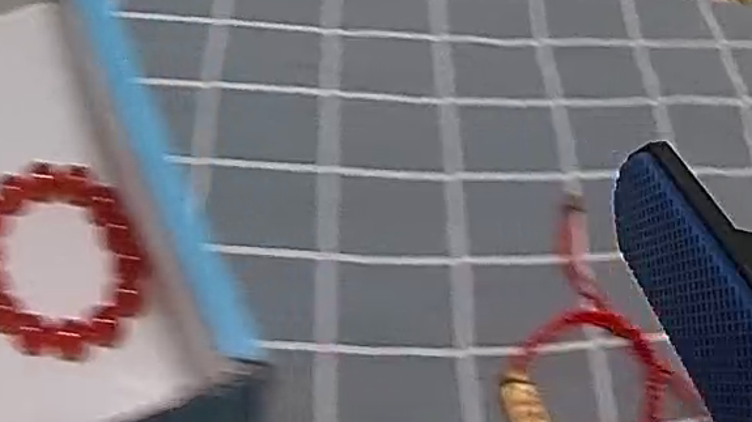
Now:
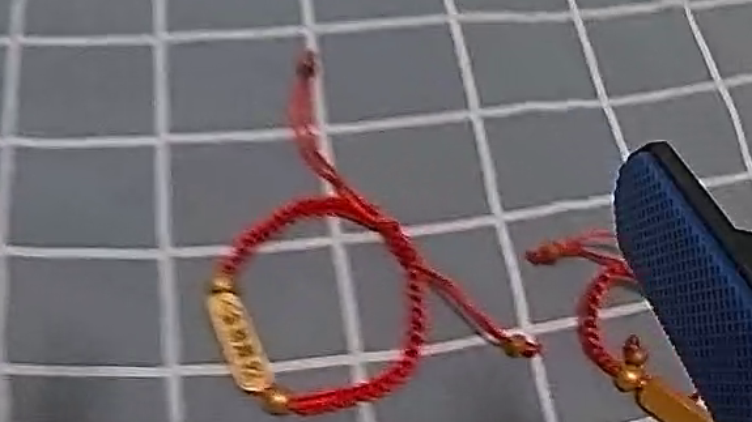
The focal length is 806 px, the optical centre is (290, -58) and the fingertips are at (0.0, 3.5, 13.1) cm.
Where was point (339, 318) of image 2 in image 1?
[595, 404]
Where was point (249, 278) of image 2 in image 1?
[534, 372]
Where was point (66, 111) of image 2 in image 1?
[375, 233]
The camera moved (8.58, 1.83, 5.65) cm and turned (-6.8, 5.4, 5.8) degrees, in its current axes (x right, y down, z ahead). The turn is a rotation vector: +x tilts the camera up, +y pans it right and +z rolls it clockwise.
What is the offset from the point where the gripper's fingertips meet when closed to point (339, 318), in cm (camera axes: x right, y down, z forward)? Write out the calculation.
In image 1: (595, 404)
Lens distortion: too large to triangulate
Depth ≈ 20.6 cm
Right of the camera ≈ 1.4 cm
Down from the camera ≈ 10.4 cm
From the fingertips = (right, down, depth) − fingertips = (1.4, 10.4, 20.6) − (0.0, 3.5, 13.1) = (1.4, 6.9, 7.5) cm
Between the fingers? no
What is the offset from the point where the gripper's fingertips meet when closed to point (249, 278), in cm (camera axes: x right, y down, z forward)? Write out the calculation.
In image 1: (534, 372)
Lens distortion: too large to triangulate
Depth ≈ 21.4 cm
Right of the camera ≈ -1.1 cm
Down from the camera ≈ 9.5 cm
From the fingertips = (right, down, depth) − fingertips = (-1.1, 9.5, 21.4) − (0.0, 3.5, 13.1) = (-1.1, 6.0, 8.3) cm
Between the fingers? no
